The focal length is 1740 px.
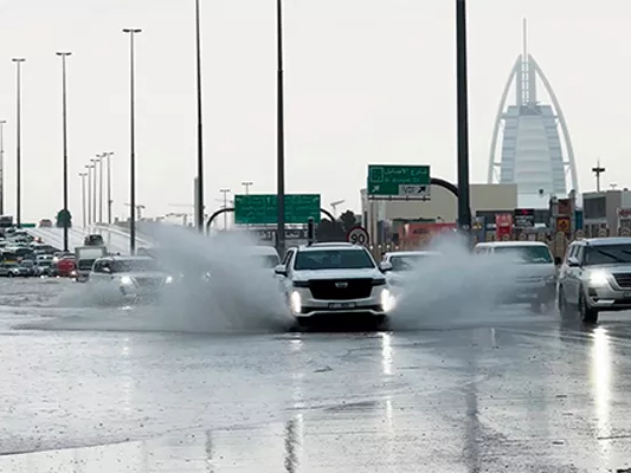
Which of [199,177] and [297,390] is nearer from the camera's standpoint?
[297,390]

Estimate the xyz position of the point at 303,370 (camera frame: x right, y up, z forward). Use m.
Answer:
(-0.15, -1.73, 22.44)

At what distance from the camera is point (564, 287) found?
3625 centimetres

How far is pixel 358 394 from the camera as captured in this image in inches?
740

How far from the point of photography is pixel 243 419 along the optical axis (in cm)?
1637

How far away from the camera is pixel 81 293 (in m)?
56.0

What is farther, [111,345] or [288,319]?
[288,319]

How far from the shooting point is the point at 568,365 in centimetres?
2218

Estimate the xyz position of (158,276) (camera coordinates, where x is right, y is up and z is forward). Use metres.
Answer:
(-4.30, -1.08, 47.44)

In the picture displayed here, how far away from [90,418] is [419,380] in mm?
5103

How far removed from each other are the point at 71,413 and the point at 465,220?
23671 mm

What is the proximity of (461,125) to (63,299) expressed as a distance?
2054cm

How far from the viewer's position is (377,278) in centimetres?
3391

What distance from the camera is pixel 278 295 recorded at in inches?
1400

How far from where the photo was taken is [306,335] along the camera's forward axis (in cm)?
3184

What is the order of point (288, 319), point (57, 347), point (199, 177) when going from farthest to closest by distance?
point (199, 177)
point (288, 319)
point (57, 347)

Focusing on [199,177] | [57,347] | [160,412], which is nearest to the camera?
[160,412]

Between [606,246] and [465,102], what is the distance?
5.28 meters

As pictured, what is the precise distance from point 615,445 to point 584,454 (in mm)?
610

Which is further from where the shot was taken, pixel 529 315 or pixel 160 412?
pixel 529 315

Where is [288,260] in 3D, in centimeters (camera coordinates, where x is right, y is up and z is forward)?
(-57, -51, 3622)

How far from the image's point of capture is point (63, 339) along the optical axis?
101ft

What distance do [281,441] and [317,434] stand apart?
1.86 ft
